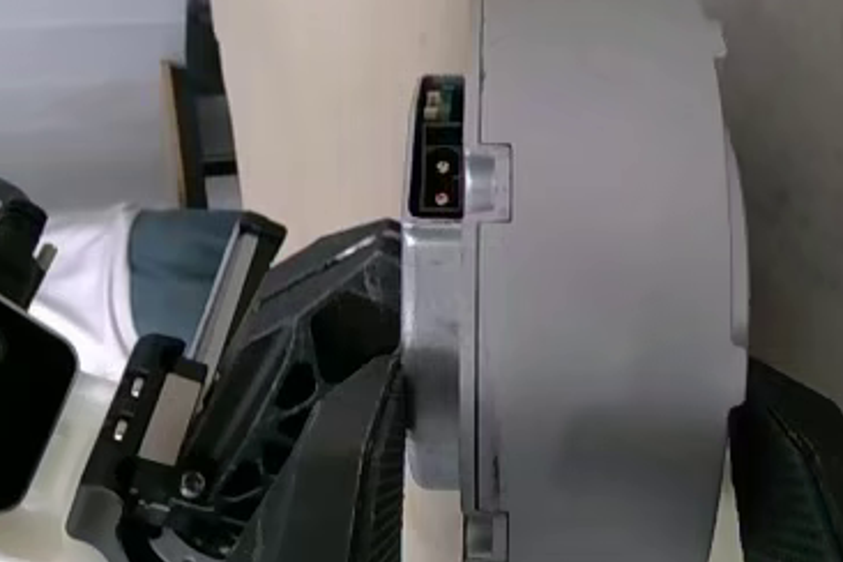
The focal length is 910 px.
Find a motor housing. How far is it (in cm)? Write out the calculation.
Pixel: (600, 291)
Edge pixels: (404, 297), (747, 297)
Size in pixels = 747 - 404 = 343 px
True size: about 3.3 cm
Depth = focal length * true size / size in pixels = 910 * 3.3 / 343 = 8.8 cm
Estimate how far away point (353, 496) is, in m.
0.07
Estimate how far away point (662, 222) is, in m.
0.08
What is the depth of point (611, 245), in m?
0.08
